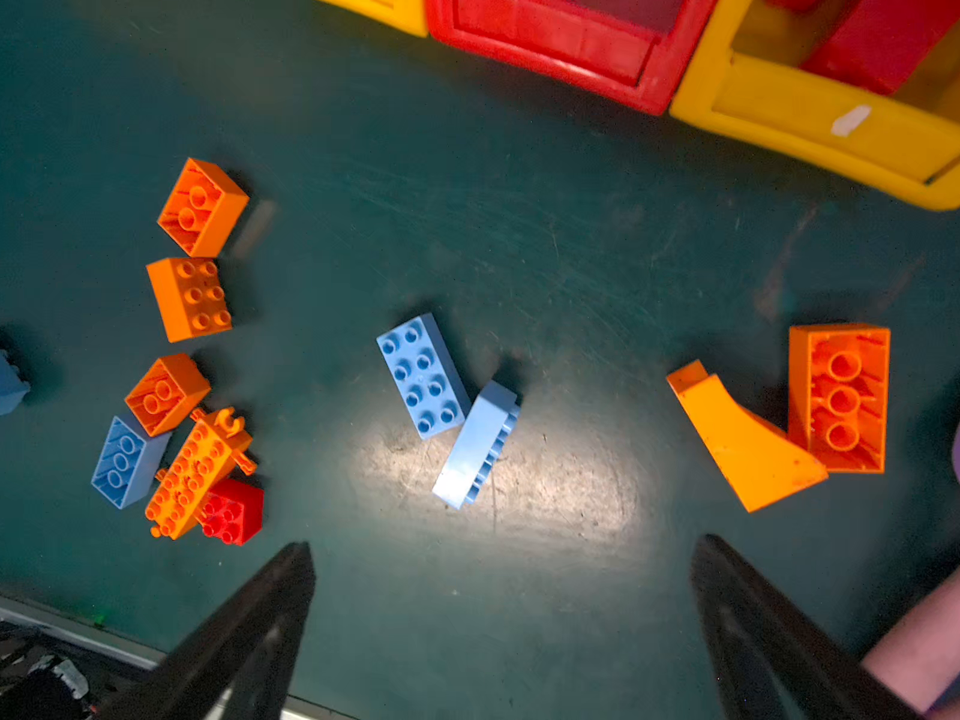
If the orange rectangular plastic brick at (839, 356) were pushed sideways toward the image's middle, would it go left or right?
left

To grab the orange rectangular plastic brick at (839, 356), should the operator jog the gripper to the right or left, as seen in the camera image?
right

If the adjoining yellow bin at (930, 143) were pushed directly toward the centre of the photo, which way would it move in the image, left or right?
left

